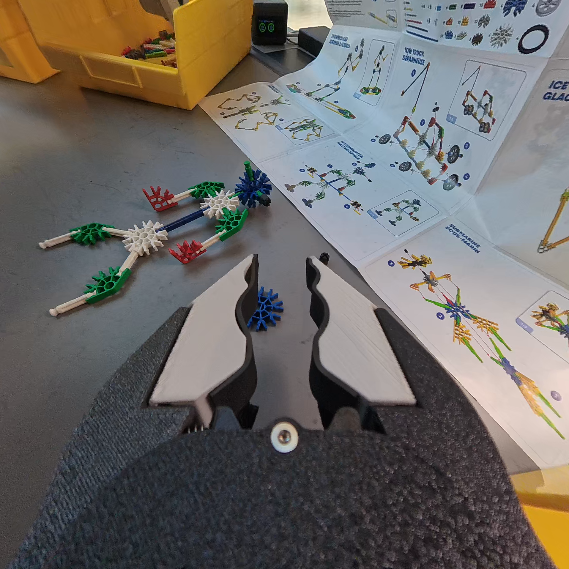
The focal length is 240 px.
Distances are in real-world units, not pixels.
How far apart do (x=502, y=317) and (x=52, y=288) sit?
38.0 cm

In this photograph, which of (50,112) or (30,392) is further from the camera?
(50,112)

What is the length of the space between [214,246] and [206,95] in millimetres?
312

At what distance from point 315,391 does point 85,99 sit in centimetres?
50.9

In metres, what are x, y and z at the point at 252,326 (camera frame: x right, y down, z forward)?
(-0.025, 0.034, 0.190)

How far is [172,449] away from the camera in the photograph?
50 millimetres

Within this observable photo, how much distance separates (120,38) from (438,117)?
0.53 m

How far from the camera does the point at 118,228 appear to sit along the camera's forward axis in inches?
9.17

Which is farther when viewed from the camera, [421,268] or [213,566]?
[421,268]

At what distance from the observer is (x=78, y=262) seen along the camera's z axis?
8.29 inches

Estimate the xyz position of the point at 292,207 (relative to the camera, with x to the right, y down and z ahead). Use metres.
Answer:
(0.009, -0.085, 0.264)

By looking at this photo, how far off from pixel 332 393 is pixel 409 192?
29.5 centimetres

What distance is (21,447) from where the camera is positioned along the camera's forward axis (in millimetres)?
143

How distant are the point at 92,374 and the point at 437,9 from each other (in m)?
0.44

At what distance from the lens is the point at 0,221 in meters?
0.23

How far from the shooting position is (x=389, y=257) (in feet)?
0.77

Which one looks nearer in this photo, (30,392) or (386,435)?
(386,435)

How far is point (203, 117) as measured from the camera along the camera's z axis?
34.7cm

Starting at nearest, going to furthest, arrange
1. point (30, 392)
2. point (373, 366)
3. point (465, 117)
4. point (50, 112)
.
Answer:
point (373, 366)
point (30, 392)
point (465, 117)
point (50, 112)

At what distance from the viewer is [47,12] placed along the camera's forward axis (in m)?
0.31

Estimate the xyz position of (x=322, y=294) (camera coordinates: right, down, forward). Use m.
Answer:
(0.017, 0.004, 0.103)

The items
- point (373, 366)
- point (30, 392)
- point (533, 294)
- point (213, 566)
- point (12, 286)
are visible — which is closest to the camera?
point (213, 566)

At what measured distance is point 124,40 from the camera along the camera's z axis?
0.42m
